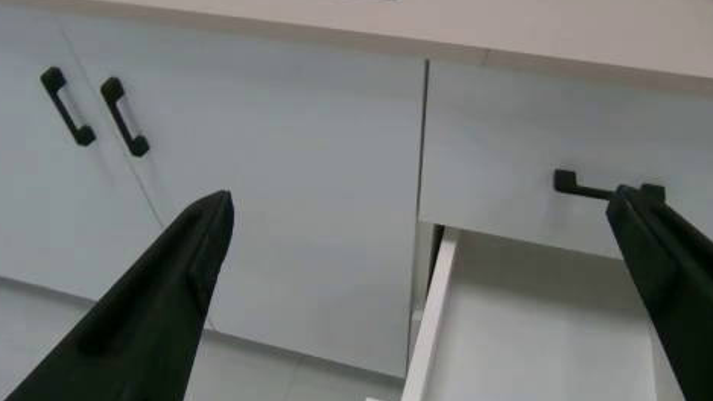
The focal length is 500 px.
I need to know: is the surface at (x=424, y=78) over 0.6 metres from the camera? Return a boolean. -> false
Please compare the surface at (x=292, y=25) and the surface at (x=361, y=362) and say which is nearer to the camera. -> surface at (x=292, y=25)
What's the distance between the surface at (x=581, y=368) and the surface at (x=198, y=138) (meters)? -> 0.556
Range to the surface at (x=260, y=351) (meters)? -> 1.022
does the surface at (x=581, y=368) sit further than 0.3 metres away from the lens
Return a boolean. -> true
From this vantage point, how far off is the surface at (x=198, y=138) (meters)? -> 0.582
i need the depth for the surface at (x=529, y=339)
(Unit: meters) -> 0.644
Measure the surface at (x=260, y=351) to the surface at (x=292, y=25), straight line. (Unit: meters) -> 0.763
